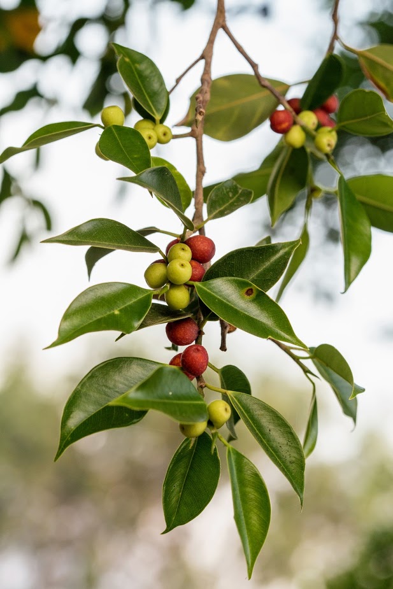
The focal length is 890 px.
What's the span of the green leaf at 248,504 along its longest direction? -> 47 mm.
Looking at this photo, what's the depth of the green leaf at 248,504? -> 331 mm.
